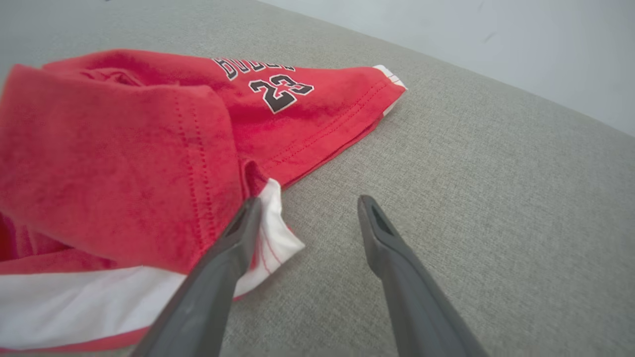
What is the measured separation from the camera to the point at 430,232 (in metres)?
0.13

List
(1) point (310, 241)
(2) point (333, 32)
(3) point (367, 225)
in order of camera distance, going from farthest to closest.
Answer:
1. (2) point (333, 32)
2. (1) point (310, 241)
3. (3) point (367, 225)

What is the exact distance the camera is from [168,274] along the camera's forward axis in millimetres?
107

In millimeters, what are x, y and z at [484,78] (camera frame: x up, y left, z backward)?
(129, -177, -251)

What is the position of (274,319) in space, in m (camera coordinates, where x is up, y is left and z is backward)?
(-0.055, 0.020, -0.110)

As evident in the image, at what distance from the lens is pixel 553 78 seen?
0.35 metres

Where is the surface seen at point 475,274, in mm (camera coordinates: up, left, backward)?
(-38, -79, -120)

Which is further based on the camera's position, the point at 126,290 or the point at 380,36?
the point at 380,36

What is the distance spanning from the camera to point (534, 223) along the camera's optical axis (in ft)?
0.46

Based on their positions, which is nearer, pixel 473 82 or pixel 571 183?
pixel 571 183

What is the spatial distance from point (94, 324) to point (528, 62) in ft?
1.84

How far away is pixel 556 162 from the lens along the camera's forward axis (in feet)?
0.56

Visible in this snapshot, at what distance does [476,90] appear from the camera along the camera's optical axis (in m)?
0.23

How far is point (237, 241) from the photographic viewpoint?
8.6 centimetres

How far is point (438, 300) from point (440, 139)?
0.482 feet

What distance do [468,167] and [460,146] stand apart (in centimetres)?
2.2

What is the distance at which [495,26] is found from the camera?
354 mm

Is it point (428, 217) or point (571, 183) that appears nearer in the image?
point (428, 217)

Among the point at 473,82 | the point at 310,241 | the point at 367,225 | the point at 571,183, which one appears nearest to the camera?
the point at 367,225

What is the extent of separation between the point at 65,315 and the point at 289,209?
0.11m

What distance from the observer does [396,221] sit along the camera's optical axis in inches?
5.34

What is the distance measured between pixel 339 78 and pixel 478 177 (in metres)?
0.12

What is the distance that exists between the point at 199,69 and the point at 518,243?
0.20 meters
